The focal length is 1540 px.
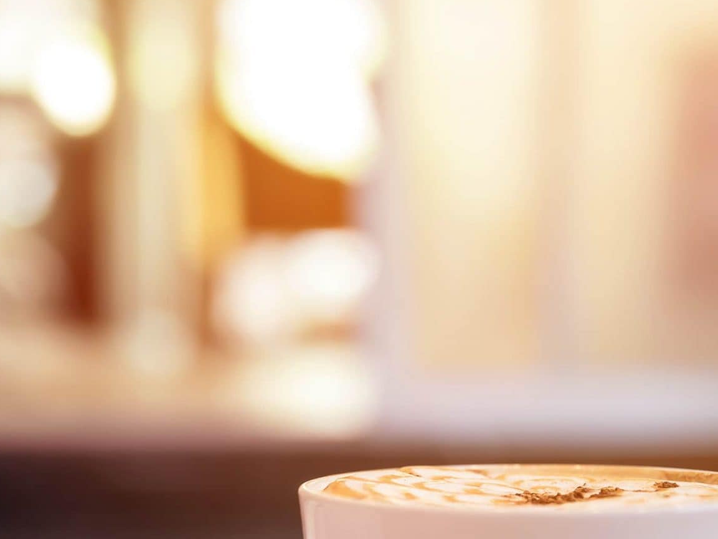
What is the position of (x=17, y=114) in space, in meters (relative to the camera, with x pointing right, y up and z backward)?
(-1.40, 0.64, -6.27)

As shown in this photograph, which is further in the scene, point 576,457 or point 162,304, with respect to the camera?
point 162,304

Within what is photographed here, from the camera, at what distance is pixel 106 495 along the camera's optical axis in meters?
3.43

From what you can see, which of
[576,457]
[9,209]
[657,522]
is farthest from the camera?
[9,209]

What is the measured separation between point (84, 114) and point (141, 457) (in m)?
3.23

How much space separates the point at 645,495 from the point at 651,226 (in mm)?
3656

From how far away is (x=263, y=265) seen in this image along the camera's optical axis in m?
6.85

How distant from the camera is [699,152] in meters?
4.02

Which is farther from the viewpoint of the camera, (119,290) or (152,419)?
(119,290)

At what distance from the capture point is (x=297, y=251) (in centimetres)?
684

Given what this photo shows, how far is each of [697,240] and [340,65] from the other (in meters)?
3.09

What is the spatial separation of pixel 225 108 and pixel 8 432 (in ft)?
10.9

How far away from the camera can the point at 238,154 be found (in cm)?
707

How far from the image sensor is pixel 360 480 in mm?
432

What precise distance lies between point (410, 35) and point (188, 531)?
58.6 inches

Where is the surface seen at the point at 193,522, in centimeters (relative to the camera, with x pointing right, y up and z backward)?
(-34, -53, -317)

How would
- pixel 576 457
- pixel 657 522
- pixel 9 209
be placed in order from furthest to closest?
pixel 9 209 > pixel 576 457 > pixel 657 522

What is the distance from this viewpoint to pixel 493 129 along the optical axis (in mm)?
3974

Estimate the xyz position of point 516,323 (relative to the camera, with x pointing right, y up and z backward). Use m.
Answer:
(0.40, -0.14, -3.99)

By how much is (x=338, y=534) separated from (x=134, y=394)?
426 cm

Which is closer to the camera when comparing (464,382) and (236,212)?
(464,382)

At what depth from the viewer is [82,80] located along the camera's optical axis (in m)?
6.65

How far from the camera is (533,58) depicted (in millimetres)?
3963
